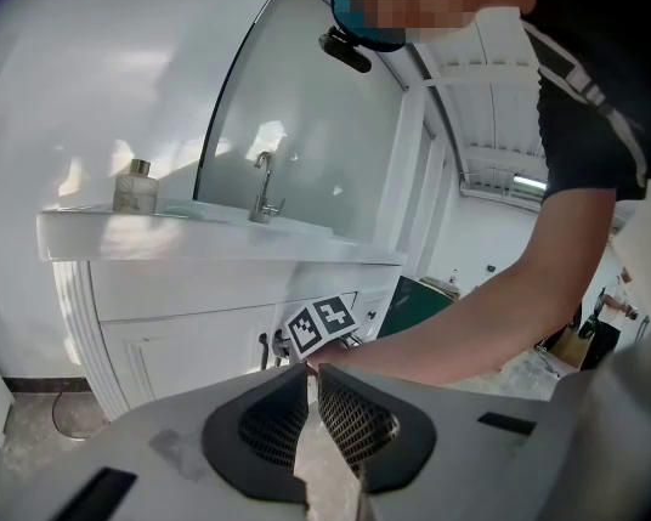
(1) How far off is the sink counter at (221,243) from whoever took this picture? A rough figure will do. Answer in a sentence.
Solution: It's roughly 20 centimeters from the lens.
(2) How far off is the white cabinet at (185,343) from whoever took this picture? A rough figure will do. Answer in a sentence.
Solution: It's roughly 21 centimeters from the lens.
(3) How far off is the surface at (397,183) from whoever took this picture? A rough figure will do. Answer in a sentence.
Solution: It's roughly 167 centimeters from the lens.
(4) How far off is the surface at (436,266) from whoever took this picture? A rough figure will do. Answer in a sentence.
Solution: It's roughly 372 centimeters from the lens.
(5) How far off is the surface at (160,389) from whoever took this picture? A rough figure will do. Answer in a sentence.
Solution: It's roughly 19 centimeters from the lens.
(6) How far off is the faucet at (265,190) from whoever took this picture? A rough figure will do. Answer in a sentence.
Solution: It's roughly 66 centimeters from the lens.
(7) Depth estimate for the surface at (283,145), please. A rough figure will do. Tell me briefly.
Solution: Somewhere near 85 centimeters.
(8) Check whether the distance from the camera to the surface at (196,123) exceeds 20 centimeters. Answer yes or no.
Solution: yes
